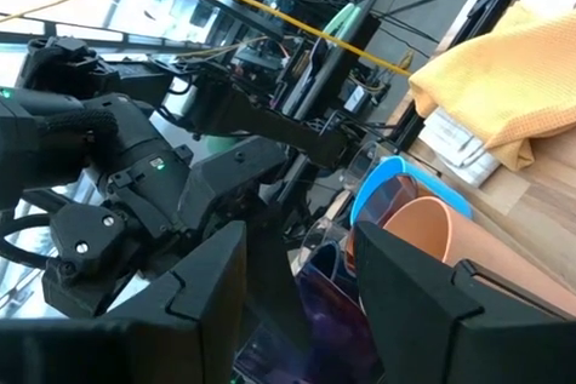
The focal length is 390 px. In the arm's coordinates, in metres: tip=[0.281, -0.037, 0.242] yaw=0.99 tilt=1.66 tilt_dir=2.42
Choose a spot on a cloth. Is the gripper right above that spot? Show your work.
Cloth: pixel (534, 75)
Where the gripper would land: right of the picture
Error right in the picture ≈ 0.197 m (as if seen from straight overhead; perspective puts the point's pixel left of the landing spot)
Error up in the picture ≈ 0.334 m
Picture right, in the arm's axes = (cos(yaw), sin(yaw)) = (cos(0.99), sin(0.99)) = (0.549, 0.836)
Picture up, in the arm's axes = (-sin(yaw), cos(yaw)) = (-0.836, 0.549)
Move = error right × picture right + error up × picture up = 0.197 × (0.549, 0.836) + 0.334 × (-0.836, 0.549) = (-0.171, 0.348) m
Goal = tip + move = (0.281, -0.037) + (-0.171, 0.348) = (0.110, 0.311) m
Distance to move = √((-0.171)² + 0.348²) = 0.388 m
Lined up (within 0.02 m)? 0.388 ≥ 0.02, so no
